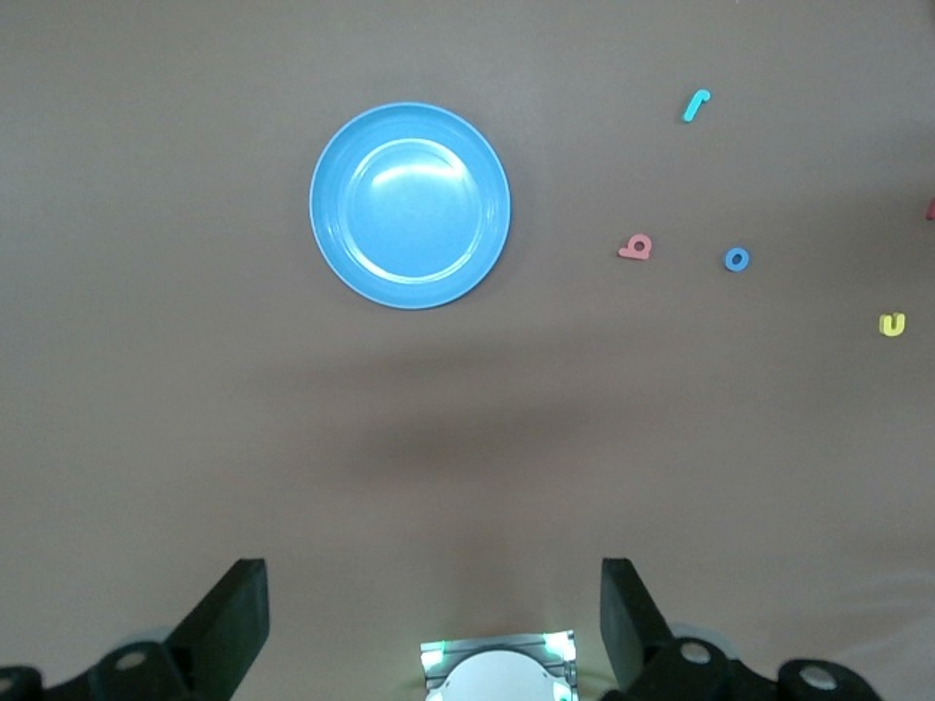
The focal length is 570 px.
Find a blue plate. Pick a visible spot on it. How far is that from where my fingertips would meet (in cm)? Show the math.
Where the fingertips would meet: pixel (436, 570), depth: about 16.4 cm
Blue plate: pixel (411, 190), depth: about 56.9 cm
Ahead = object depth - fingertip depth = 56.9 - 16.4 = 40.5 cm
Right of the fingertips: about -5.1 cm
Down from the fingertips: about -23.0 cm
Straight-line distance = sqrt(ahead^2 + right^2 + down^2) = sqrt(40.5^2 + (-5.1)^2 + (-23.0)^2) = 46.9 cm
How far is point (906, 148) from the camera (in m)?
0.576
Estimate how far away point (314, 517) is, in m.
0.659
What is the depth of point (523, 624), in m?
0.702
